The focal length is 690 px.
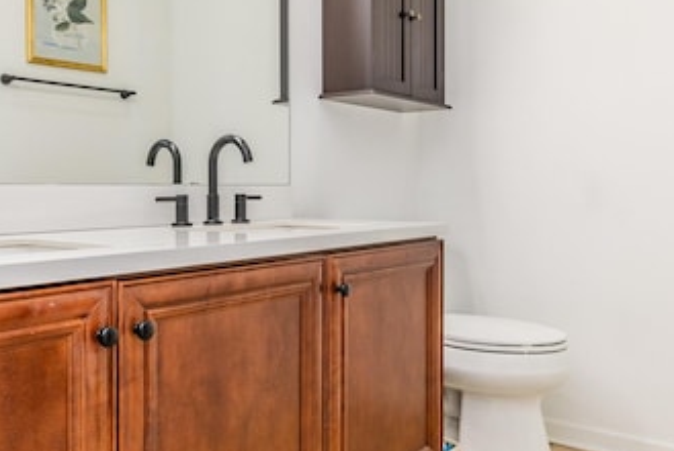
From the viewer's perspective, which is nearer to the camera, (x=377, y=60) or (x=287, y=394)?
(x=287, y=394)

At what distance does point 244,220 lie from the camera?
2.06 m

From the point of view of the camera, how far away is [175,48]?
189 centimetres

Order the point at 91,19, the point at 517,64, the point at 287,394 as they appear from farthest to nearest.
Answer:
the point at 517,64, the point at 91,19, the point at 287,394

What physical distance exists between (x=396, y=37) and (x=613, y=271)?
3.63 ft

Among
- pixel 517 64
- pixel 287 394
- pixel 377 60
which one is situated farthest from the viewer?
pixel 517 64

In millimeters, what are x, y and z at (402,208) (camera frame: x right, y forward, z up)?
(263, 2771, 73)

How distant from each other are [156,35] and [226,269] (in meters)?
0.88

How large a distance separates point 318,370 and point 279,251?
28 centimetres

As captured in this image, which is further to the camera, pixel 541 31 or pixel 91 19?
pixel 541 31

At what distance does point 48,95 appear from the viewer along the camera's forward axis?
161 centimetres

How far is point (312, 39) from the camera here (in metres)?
2.27

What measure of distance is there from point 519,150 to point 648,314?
2.38ft

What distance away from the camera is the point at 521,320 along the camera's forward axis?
255 cm

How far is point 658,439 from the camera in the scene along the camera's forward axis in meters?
2.37

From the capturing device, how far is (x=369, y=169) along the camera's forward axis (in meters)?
2.57

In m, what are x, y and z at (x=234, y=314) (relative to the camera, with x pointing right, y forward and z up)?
(-0.19, 1.28, -0.16)

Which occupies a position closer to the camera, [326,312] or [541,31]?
[326,312]

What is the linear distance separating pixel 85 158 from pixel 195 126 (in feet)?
1.20

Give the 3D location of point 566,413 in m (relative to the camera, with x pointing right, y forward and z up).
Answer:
(0.83, 2.55, -0.67)

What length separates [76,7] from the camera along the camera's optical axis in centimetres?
166

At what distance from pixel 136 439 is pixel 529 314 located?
6.02 feet

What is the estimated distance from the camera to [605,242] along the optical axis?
7.97 ft
